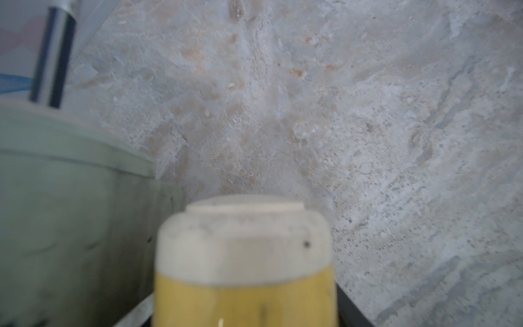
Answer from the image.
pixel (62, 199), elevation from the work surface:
8 centimetres
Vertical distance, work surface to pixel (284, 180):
0 centimetres
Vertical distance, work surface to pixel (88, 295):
7 centimetres
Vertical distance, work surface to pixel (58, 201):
8 centimetres
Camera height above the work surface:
12 centimetres
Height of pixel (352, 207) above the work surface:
0 centimetres
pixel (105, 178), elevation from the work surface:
7 centimetres
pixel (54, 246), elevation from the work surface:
8 centimetres
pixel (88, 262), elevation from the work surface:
7 centimetres
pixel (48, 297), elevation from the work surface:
8 centimetres
